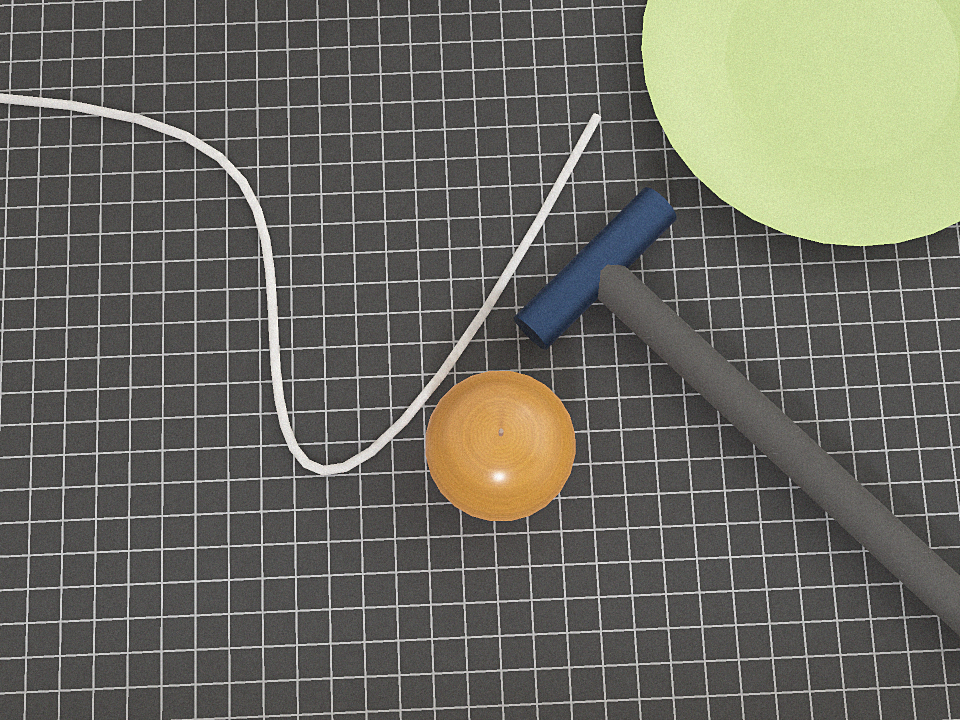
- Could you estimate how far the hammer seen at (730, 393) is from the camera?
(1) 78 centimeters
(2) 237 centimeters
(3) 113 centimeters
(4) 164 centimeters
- (1)
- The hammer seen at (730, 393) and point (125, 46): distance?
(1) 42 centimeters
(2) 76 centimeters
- (1)
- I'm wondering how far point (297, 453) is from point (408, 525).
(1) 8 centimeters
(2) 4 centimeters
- (1)
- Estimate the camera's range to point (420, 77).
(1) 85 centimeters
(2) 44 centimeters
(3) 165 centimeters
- (1)
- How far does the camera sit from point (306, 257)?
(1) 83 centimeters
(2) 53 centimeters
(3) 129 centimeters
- (1)
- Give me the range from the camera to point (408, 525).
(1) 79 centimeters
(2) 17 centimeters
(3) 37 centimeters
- (1)
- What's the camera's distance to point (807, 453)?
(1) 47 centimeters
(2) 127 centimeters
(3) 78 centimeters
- (3)
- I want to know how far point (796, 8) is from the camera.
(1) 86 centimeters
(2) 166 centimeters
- (1)
